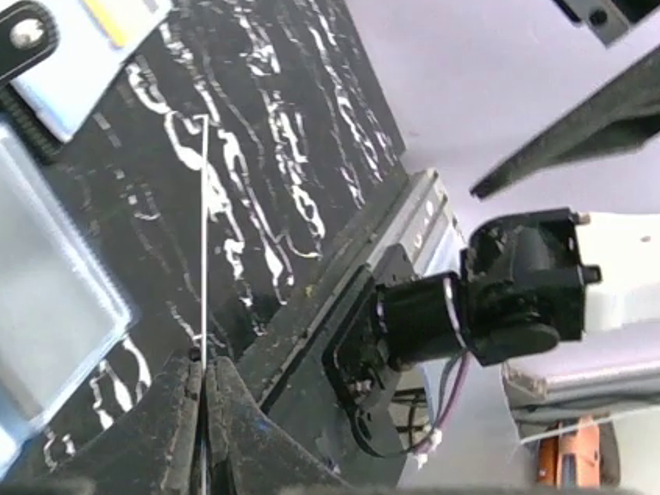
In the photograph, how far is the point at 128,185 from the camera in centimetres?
31.8

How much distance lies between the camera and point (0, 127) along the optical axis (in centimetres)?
23.7

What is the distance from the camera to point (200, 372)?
0.12m

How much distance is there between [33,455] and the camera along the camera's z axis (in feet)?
0.74

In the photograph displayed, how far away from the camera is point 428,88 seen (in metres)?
0.74

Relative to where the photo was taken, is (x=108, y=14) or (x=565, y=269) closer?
(x=108, y=14)

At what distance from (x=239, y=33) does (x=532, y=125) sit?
37.5 cm

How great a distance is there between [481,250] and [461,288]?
3.1 cm

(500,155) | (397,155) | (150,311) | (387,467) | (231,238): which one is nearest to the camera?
(150,311)

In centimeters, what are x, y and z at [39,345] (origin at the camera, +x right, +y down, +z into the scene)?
(-10.3, 3.5, 22.5)

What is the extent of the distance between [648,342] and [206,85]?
0.59m

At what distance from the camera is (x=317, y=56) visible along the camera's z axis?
58.8 centimetres

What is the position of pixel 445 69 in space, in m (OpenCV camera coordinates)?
(0.113, -0.180, 0.728)

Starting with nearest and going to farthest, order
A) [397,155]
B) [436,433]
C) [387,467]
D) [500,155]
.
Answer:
[387,467], [436,433], [397,155], [500,155]

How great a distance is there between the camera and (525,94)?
72.3cm

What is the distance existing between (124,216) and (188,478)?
24.6 centimetres

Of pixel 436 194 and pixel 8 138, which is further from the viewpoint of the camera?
pixel 436 194

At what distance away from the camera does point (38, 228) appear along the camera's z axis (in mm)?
236

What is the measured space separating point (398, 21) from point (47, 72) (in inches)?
19.76

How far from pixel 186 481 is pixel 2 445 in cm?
16.0

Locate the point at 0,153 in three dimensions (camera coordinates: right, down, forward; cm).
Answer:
(-11.9, -3.5, 23.1)

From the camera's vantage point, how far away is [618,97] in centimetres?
18.9
